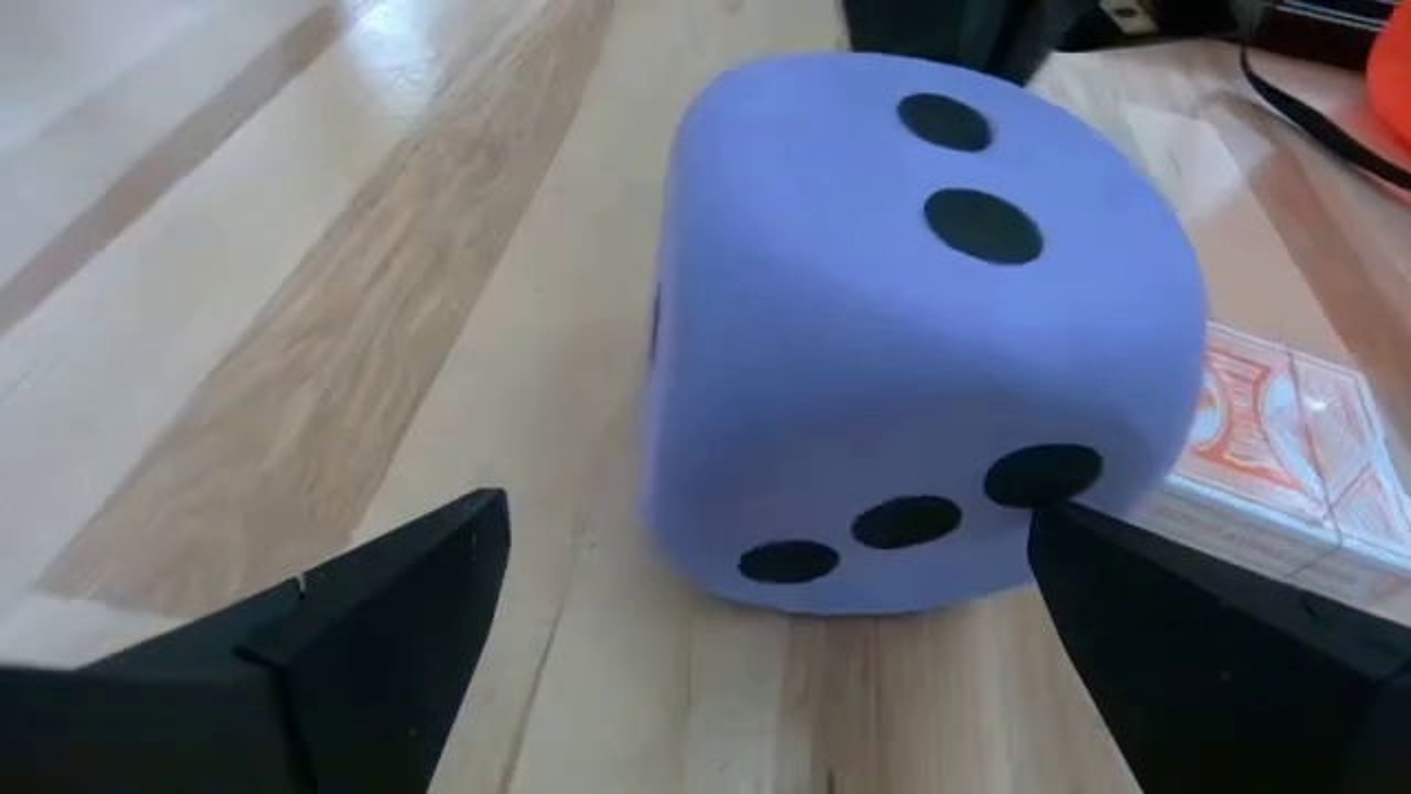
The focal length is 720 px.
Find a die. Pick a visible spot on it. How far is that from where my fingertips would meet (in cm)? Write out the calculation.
Where the fingertips would meet: at (775, 522), depth ≈ 10.9 cm
Die: at (929, 318), depth ≈ 8.8 cm
Forward = object depth - fingertip depth = 8.8 - 10.9 = -2.1 cm
Right of the fingertips ≈ 1.7 cm
Down from the fingertips ≈ -2.8 cm
Straight-line distance = √(forward² + right² + down²) = √((-2.1)² + 1.7² + (-2.8)²) = 3.9 cm
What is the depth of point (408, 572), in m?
0.078
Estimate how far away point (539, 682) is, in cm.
12.9
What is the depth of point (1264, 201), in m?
0.287
